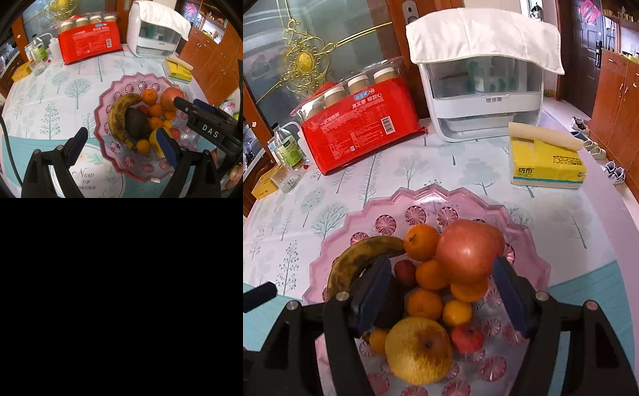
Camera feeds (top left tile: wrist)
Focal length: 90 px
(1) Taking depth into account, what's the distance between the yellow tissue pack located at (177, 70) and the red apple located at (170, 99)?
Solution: 20.9 centimeters
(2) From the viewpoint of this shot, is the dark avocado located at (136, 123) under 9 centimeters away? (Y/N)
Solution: N
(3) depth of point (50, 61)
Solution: 37.3 centimeters
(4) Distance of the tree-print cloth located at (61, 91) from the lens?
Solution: 28.3 centimeters
